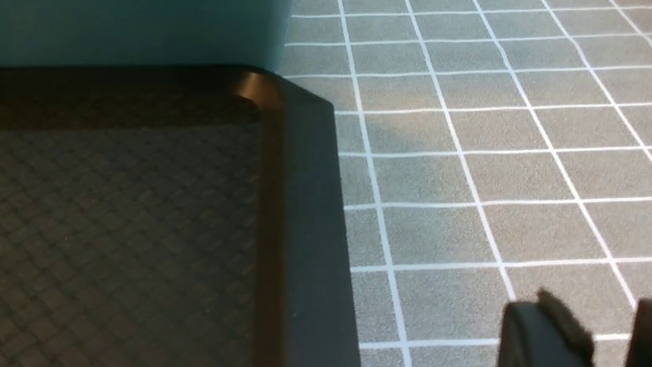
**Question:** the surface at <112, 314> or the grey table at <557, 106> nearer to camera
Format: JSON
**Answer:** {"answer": "surface at <112, 314>"}

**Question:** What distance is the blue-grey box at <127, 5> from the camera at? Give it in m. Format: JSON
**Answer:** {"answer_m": 0.387}

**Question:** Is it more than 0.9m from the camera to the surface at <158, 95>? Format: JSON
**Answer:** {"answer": false}

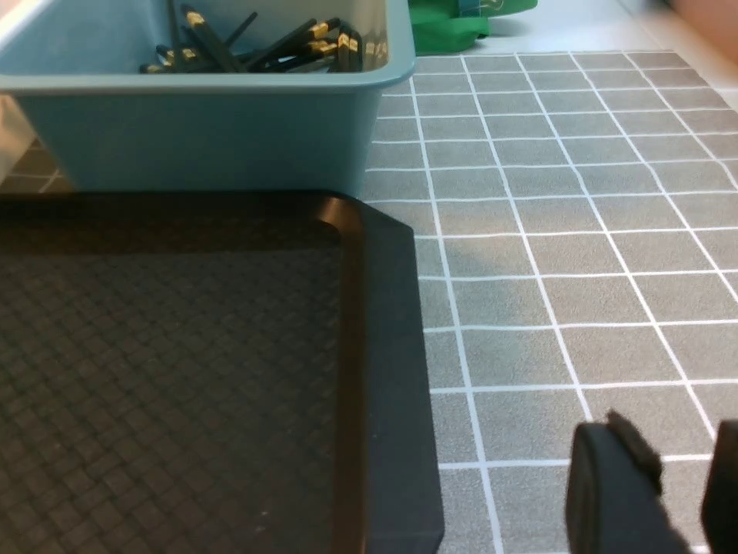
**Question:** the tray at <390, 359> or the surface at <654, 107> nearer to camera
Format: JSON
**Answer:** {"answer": "tray at <390, 359>"}

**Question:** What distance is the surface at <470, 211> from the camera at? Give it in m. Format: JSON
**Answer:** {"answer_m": 0.443}

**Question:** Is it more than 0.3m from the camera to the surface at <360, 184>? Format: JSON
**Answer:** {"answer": true}

